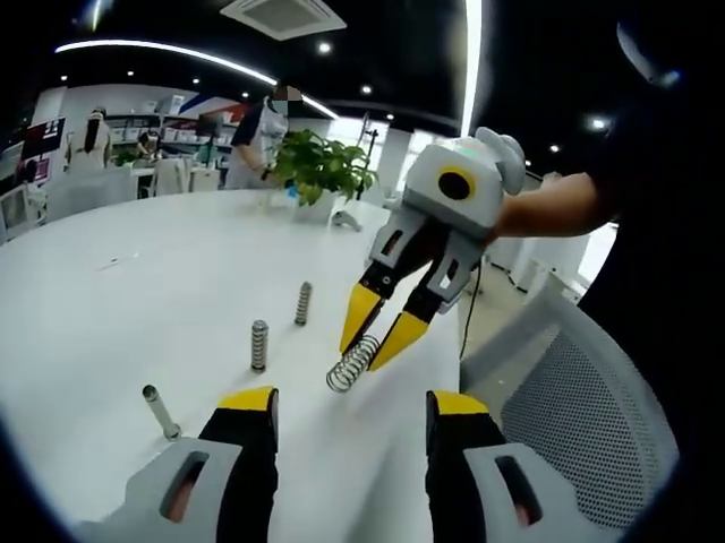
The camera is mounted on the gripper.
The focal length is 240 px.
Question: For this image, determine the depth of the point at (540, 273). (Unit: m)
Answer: 3.099 metres

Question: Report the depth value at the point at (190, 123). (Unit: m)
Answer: 2.968 metres

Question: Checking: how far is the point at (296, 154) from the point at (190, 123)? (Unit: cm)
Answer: 453.1 centimetres

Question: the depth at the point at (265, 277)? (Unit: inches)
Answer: 15.0 inches

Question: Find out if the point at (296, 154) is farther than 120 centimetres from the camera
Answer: No

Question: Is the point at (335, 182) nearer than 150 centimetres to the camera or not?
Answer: Yes

